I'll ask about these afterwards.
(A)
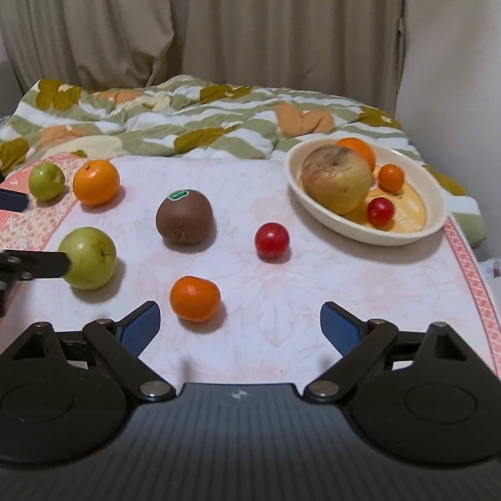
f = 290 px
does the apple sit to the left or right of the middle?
left

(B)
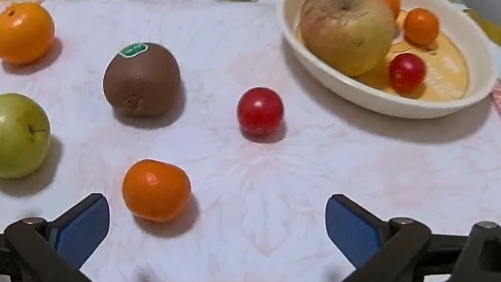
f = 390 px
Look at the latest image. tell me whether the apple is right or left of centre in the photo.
left

